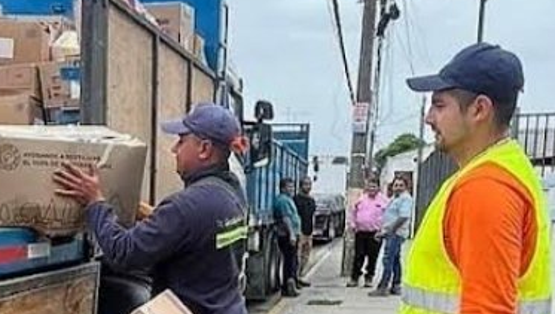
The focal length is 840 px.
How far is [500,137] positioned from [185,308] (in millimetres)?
1169

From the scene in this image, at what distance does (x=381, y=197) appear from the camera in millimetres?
14242

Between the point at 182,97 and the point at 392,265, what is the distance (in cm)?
771

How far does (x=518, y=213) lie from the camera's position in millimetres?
2542

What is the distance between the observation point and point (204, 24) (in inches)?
288

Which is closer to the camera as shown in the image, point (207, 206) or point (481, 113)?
point (481, 113)

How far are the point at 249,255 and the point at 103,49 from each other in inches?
267

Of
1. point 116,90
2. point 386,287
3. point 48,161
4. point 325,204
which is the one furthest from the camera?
point 325,204

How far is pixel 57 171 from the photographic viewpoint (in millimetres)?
2778

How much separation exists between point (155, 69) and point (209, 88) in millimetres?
1873

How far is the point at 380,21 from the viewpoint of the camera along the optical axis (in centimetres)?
1683

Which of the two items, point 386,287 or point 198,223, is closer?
point 198,223

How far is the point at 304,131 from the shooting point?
739 inches

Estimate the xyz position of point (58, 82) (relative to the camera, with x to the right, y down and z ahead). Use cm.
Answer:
(-103, -36, 392)

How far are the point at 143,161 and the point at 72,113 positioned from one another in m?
0.86

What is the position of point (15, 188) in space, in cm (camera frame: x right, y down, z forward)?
(-85, 10, 267)

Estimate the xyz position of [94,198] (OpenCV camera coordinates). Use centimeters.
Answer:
(-64, 14, 290)

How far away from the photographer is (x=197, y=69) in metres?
6.13

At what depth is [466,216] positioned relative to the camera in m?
2.54

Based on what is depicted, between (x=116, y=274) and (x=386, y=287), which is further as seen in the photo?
(x=386, y=287)

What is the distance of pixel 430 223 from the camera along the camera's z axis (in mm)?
2732

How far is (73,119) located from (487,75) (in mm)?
2008

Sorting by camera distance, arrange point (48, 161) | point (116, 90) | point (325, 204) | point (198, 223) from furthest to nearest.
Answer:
point (325, 204), point (116, 90), point (198, 223), point (48, 161)
